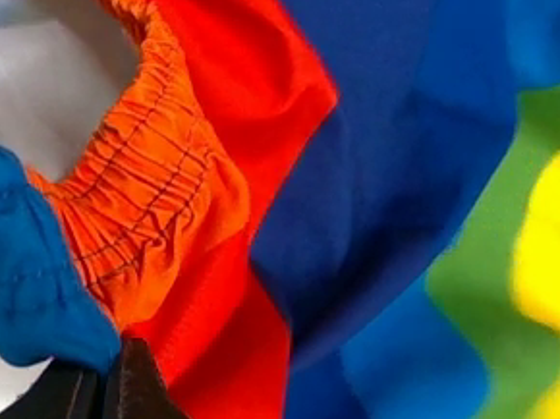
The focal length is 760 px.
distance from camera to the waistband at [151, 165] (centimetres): 19.0
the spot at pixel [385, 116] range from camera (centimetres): 35.7
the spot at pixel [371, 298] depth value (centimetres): 36.1
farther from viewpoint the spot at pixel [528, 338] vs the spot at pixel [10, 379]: spot at pixel [528, 338]
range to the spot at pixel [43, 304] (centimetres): 12.1
